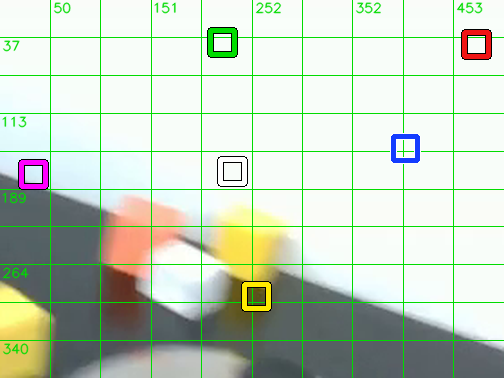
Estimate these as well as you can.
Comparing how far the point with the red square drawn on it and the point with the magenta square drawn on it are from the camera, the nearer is the point with the red square drawn on it.
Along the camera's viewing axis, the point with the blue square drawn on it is 69.1 centimeters out.
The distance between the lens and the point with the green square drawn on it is 70.3 centimeters.
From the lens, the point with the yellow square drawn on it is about 68.6 centimeters away.
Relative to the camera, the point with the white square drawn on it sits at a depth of 73.2 centimeters.
